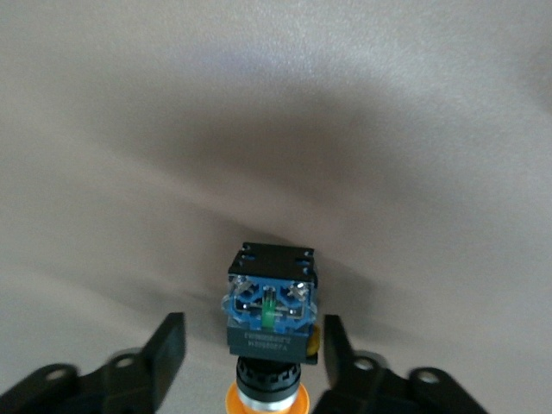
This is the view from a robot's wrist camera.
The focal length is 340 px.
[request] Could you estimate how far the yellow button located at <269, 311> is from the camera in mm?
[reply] About 128 millimeters
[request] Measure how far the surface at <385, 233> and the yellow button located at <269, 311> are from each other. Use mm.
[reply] About 58 millimeters
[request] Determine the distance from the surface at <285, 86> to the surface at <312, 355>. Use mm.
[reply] About 107 millimeters
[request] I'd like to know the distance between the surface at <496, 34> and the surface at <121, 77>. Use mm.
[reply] About 138 millimeters
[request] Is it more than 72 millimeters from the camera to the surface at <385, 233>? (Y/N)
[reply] Y
